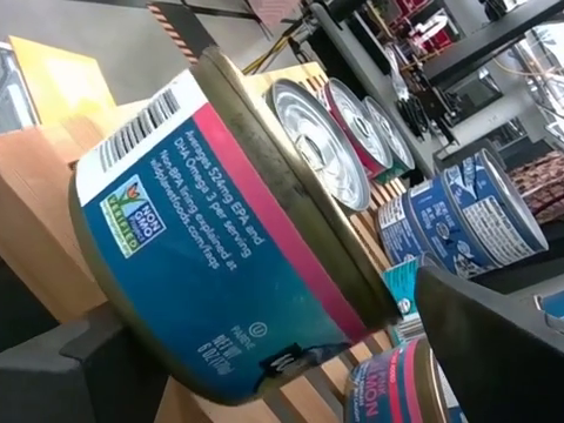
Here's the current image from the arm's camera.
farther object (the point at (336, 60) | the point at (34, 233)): the point at (336, 60)
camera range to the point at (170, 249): 0.07 m
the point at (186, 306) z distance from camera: 0.07 m
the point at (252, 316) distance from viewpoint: 0.07 m
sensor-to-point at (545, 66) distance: 4.44 m
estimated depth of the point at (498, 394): 0.07 m
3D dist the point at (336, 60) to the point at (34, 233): 0.86 m
